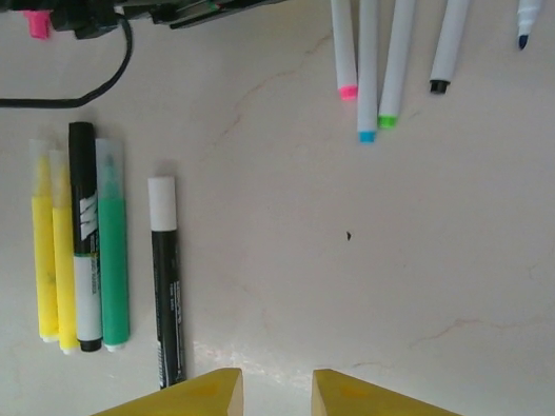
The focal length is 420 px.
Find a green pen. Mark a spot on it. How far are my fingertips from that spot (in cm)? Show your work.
Where the fingertips would meet: pixel (277, 388), depth: about 9.4 cm
Green pen: pixel (108, 150), depth: about 24.7 cm
Forward = object depth - fingertip depth = 24.7 - 9.4 = 15.3 cm
Right of the fingertips: about -9.9 cm
Down from the fingertips: about -8.8 cm
Total distance = sqrt(forward^2 + right^2 + down^2) = sqrt(15.3^2 + (-9.9)^2 + (-8.8)^2) = 20.2 cm
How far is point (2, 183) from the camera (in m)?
0.280
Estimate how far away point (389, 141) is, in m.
0.214
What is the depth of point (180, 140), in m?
0.243
